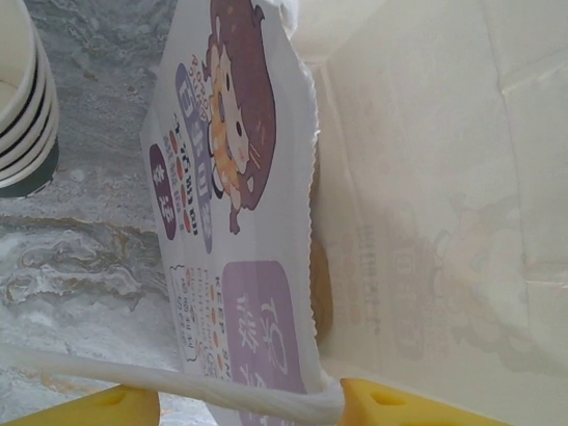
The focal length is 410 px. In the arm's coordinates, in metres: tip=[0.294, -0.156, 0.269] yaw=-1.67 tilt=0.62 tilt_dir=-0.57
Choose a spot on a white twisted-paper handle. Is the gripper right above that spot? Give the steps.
White twisted-paper handle: pixel (317, 409)
Where the gripper would land: (246, 403)
Offset right in the image: about 0.011 m
Offset up in the image: about 0.002 m
Image right, in the arm's axes = (cos(yaw), sin(yaw)) = (cos(-1.67), sin(-1.67)) = (-0.099, -0.995)
Image up, in the arm's axes = (-sin(yaw), cos(yaw)) = (0.995, -0.099)
Move = offset right * image right + offset up * image up = 0.011 * (-0.099, -0.995) + 0.002 * (0.995, -0.099) = (0.001, -0.011) m
Target = tip + move = (0.294, -0.156) + (0.001, -0.011) = (0.295, -0.167) m
Distance to move = sqrt(0.001^2 + (-0.011)^2) = 0.011 m
Lined up (within 0.02 m)? 0.011 < 0.02, so yes
